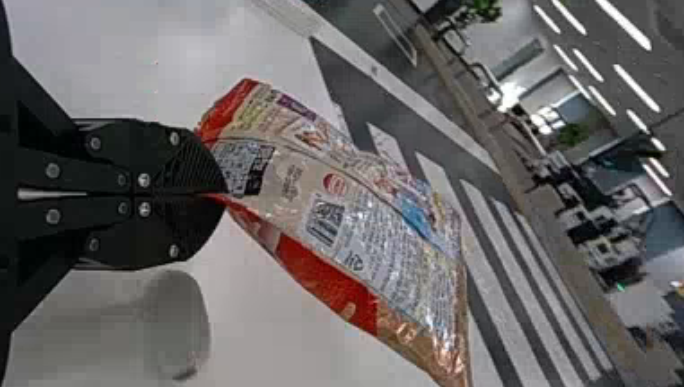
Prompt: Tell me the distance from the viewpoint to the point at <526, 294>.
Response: about 382 cm

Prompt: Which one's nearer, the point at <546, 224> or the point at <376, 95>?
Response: the point at <376, 95>

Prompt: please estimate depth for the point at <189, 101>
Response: about 47 cm

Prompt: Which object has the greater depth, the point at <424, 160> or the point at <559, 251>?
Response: the point at <559, 251>

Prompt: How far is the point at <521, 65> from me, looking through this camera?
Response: about 1183 cm

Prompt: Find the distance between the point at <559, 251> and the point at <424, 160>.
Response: about 412 cm

